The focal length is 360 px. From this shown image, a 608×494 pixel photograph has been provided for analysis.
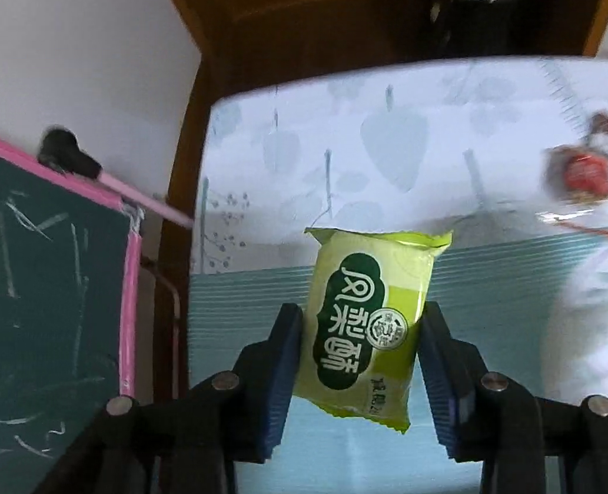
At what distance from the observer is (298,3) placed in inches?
44.91

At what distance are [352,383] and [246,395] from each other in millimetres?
40

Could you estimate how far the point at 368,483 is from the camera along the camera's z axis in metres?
0.20

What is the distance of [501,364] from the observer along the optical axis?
20.4 centimetres

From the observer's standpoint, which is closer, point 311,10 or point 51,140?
point 51,140

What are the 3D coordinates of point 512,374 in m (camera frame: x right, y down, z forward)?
(0.133, 0.087, 0.199)

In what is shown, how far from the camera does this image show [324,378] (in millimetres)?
107

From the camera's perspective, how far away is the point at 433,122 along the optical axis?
281 mm

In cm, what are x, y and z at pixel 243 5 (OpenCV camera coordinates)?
(-26.2, -90.2, 114.4)

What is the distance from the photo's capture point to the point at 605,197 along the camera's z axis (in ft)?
0.64

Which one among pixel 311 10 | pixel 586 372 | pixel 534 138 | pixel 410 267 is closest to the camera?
pixel 410 267

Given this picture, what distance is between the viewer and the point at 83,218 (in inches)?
16.53

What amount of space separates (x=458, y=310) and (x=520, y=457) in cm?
19.3

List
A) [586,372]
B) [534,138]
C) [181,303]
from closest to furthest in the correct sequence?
1. [586,372]
2. [534,138]
3. [181,303]

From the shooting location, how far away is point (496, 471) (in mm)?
44

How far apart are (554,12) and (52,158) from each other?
3.604 ft

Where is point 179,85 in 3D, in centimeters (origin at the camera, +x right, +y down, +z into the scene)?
(-47.5, -57.8, 118.2)

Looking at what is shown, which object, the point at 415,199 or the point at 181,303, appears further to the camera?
the point at 181,303

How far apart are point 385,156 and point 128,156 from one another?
0.88 metres

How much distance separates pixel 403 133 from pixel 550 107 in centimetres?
14.5

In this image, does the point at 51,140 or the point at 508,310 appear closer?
the point at 508,310

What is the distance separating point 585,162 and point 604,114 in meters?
0.09

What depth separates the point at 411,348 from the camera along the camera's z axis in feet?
0.34
